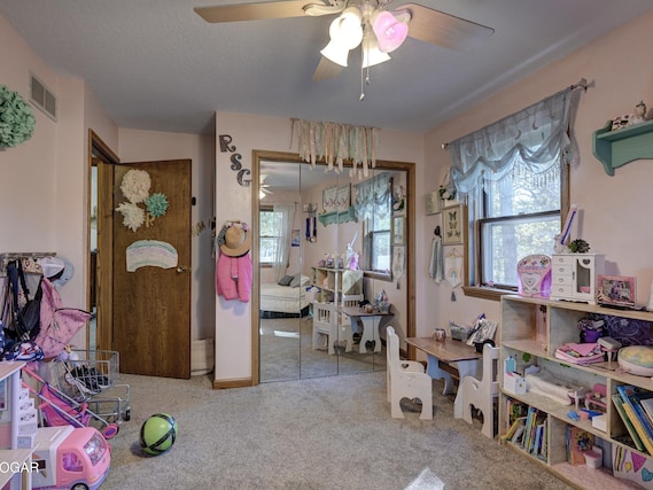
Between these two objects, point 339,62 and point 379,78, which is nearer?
point 339,62

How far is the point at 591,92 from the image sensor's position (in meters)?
2.15

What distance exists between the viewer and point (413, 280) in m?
3.69

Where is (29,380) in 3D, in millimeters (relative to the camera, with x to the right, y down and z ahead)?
(-1796, 818, 2185)

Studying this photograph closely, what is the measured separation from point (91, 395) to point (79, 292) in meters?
0.72

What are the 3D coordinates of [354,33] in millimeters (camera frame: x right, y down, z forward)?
(105, -812, 1414)

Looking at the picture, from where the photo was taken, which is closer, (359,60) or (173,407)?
(359,60)

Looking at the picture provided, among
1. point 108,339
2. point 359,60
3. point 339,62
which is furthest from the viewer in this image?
point 108,339

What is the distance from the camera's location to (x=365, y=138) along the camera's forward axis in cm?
355

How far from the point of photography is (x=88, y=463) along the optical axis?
1.70 m

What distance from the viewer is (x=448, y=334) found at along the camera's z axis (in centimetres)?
335

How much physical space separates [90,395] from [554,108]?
3495 mm

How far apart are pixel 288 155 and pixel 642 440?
2.96m

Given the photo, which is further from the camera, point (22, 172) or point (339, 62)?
point (22, 172)

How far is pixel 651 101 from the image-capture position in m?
1.86

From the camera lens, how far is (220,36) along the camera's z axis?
2.06m

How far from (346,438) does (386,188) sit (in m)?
2.35

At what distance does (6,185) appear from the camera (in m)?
1.96

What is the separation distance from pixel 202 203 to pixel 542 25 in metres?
3.16

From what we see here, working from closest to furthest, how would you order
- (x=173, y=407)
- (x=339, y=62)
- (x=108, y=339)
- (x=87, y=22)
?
1. (x=339, y=62)
2. (x=87, y=22)
3. (x=173, y=407)
4. (x=108, y=339)

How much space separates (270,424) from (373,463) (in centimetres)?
79

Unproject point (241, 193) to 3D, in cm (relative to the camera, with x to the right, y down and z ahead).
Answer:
(-75, -46, 323)

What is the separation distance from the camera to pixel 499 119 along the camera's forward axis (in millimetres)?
2752
